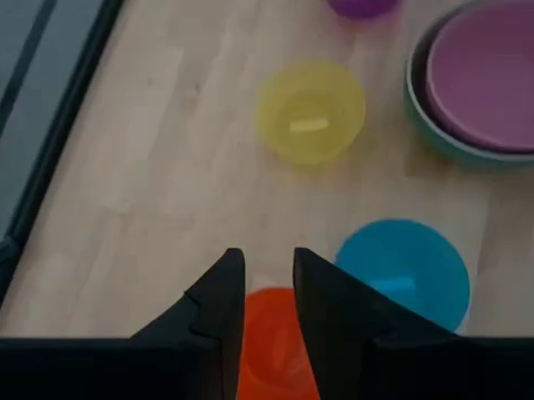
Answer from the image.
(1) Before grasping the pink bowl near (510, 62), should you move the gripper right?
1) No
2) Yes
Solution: 2)
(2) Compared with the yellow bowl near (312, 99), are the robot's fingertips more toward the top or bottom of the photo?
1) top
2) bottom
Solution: 2)
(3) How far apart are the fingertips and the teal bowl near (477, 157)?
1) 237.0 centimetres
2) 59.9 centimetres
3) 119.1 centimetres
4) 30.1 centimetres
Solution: 4)
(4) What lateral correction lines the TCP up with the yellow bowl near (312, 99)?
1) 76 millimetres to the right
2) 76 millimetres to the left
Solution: 1)
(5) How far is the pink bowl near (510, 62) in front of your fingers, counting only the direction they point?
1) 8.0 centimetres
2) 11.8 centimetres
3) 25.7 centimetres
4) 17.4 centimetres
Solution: 3)
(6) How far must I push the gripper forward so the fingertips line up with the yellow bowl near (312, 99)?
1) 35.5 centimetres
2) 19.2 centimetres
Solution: 1)
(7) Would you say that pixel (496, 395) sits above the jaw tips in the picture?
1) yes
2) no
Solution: 2)
